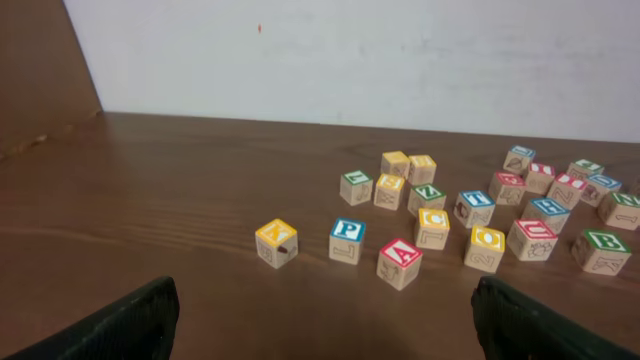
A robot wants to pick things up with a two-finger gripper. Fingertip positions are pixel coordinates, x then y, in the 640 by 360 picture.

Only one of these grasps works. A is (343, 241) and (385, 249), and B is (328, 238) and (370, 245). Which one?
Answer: B

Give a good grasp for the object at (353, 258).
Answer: [[323, 240], [372, 253]]

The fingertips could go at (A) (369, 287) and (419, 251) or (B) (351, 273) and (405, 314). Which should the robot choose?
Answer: A

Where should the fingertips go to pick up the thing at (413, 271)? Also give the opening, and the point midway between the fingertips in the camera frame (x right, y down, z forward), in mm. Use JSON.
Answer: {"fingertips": [[372, 254], [427, 287]], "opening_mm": 60, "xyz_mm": [72, 85, 309]}

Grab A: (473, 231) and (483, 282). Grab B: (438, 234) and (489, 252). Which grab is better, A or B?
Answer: A

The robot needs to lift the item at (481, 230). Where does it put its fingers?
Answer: [[454, 246], [509, 263]]

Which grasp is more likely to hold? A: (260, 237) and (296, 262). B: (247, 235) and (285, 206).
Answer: A

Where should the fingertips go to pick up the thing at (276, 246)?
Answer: [[265, 280], [301, 229]]

